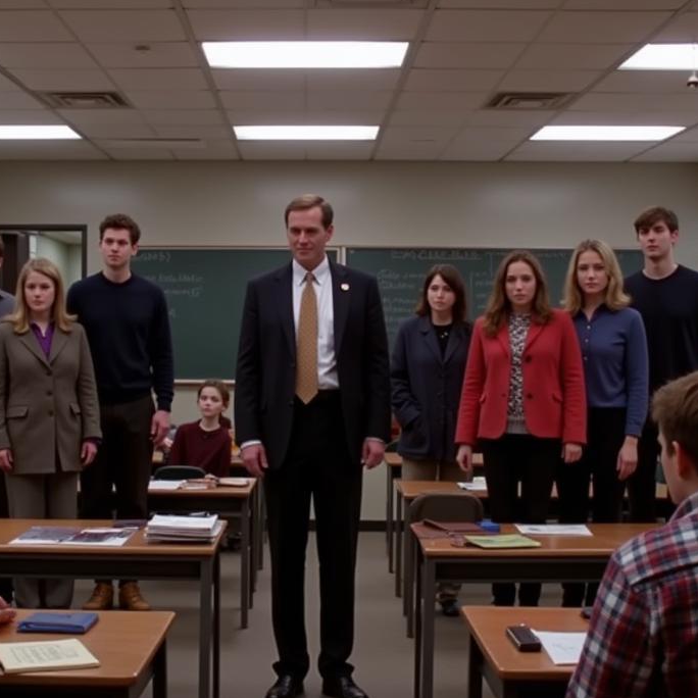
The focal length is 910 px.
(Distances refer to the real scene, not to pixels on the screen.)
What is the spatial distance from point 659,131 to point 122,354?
4324 millimetres

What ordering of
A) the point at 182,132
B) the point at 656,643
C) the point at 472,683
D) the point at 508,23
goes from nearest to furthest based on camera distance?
the point at 656,643 < the point at 472,683 < the point at 508,23 < the point at 182,132

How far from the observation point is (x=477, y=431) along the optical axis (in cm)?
381

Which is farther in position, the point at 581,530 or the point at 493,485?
the point at 493,485

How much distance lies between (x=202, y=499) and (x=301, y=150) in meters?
3.64

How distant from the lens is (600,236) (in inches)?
303

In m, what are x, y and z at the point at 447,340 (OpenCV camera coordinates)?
(0.48, -0.04, 4.53)

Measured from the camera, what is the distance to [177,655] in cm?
384

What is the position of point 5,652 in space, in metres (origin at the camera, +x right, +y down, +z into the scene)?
(-0.68, 0.60, 1.74)

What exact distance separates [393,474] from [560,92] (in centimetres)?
252

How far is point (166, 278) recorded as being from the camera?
7517 millimetres

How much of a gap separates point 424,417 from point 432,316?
19.8 inches

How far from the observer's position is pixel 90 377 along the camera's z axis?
12.4 feet

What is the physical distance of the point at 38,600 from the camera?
140 inches

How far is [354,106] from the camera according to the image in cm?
578

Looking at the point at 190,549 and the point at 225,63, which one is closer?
the point at 190,549

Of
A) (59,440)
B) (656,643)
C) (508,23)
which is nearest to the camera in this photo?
(656,643)

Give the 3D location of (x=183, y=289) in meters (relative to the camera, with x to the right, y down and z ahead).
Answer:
(-1.38, -0.49, 7.53)

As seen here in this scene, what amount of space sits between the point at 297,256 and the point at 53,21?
1918mm

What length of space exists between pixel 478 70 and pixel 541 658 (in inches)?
153

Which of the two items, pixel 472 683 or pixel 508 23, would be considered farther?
pixel 508 23

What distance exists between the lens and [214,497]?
429cm

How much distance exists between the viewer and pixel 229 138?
6701mm
